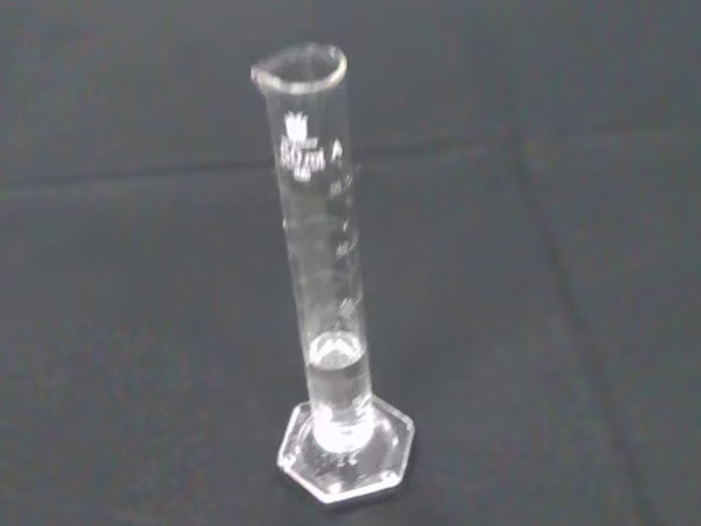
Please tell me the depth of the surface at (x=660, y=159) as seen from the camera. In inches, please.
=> 23.6
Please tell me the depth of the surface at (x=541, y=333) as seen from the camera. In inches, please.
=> 19.7
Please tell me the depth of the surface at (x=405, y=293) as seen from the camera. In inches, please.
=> 20.7
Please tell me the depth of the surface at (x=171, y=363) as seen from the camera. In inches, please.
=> 19.6
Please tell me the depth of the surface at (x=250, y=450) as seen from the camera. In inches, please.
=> 17.9
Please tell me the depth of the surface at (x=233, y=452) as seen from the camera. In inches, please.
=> 17.9
